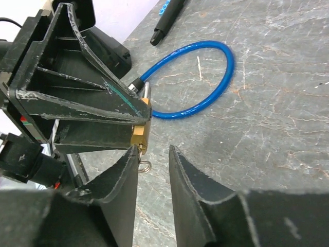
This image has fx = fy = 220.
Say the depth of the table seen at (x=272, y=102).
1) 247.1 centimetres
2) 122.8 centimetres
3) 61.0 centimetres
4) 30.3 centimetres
4)
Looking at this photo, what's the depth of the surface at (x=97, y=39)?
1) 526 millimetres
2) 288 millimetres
1)
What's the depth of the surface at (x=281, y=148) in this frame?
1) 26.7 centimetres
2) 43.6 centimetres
1)
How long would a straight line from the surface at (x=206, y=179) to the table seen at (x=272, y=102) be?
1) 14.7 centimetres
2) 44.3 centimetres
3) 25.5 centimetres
3)
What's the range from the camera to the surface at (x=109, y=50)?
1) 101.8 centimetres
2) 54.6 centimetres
2)
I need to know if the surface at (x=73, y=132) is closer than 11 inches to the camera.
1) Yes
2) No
1)
